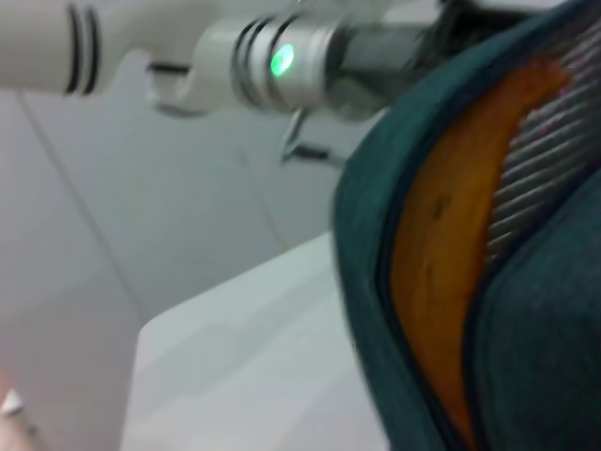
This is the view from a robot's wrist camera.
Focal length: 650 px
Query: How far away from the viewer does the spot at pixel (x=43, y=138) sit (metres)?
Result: approx. 1.356 m
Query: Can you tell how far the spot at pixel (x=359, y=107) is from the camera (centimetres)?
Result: approx. 36.9 cm
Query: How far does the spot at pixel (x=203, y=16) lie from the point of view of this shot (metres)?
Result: approx. 0.432 m
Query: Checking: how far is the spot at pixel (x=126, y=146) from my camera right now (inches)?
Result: approx. 54.1 in
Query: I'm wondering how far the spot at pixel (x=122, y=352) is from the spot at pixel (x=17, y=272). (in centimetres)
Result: approx. 29.3 cm
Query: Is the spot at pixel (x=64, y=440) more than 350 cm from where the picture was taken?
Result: no
